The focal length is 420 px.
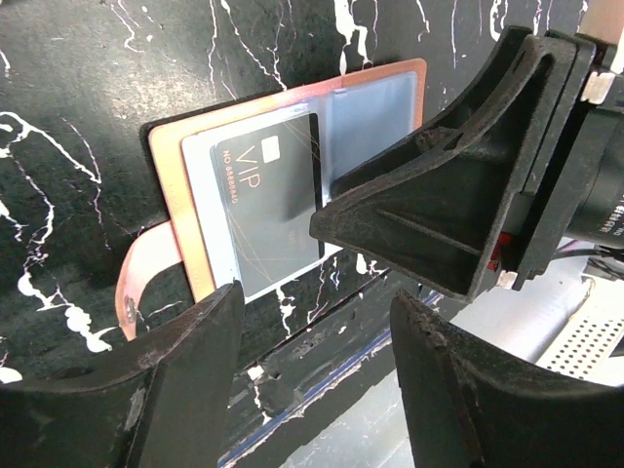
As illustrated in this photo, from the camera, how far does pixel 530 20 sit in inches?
12.01

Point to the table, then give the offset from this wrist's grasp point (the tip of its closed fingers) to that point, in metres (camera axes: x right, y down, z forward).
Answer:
[31,118], offset (-0.093, -0.057, -0.010)

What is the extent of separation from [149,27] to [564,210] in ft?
0.54

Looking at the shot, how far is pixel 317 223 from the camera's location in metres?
0.20

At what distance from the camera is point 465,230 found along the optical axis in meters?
0.17

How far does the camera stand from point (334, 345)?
0.31 m

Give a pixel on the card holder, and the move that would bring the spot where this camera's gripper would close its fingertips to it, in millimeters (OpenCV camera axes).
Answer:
[177,167], offset (-55, -46, 22)

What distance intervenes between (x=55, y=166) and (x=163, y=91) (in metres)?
0.05

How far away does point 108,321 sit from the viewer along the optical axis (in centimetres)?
18.7

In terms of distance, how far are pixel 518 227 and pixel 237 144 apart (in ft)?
0.40

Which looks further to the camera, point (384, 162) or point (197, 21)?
point (384, 162)

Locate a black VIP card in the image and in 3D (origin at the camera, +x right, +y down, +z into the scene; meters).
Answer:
(270, 205), at (-0.020, -0.014, 0.205)

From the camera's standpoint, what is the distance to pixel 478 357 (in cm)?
8.1

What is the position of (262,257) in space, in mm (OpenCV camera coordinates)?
(-25, 12, 216)

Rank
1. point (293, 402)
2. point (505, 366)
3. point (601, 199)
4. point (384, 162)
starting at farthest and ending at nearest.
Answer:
1. point (293, 402)
2. point (384, 162)
3. point (601, 199)
4. point (505, 366)

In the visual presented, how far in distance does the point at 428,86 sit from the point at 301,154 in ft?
0.36

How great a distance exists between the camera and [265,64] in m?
0.18

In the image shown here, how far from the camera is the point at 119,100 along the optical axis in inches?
6.07

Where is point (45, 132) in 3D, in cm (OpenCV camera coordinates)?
(-9.0, -3.4, 14.3)

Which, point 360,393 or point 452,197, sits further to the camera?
point 360,393
